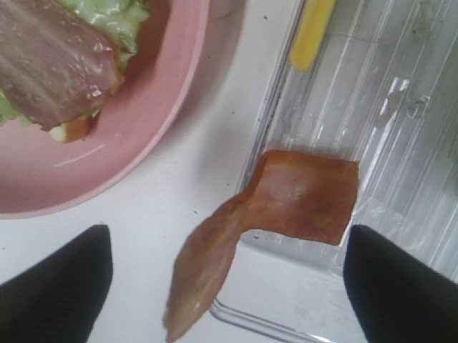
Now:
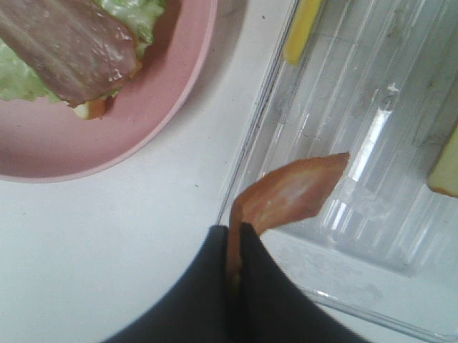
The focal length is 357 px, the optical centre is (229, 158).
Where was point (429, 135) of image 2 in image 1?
out of view
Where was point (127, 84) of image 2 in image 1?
[110, 101]
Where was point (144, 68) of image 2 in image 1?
[131, 81]
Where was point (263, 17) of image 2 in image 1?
[265, 17]
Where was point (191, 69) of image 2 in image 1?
[182, 81]
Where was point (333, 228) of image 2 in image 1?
hidden
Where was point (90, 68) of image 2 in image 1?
[65, 85]
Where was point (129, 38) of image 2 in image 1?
[109, 48]
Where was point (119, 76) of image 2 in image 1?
[99, 92]
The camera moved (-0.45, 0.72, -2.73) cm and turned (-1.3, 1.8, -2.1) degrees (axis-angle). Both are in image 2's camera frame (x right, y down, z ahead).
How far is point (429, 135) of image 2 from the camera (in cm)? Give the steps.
Same point in image 1: out of view, so can't triangulate
Depth by eye: about 19.9 cm
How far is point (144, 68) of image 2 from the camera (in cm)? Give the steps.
Same point in image 1: (131, 81)
Lens distortion: small
Corrected for the turn = (131, 81) rotated by (1.3, -1.8, 2.1) degrees = (121, 68)
Shift in x = 121 - 144 = -23 px
Pixels from centre = 121 - 229 = -108 px
Depth = (focal length * move right - pixels from centre * move ahead) / shift = (357 * (-0.45) - (-108) * (-2.73)) / (-23) = (-160.65 - 294.84) / (-23) = -455.49 / (-23) = 19.8 cm
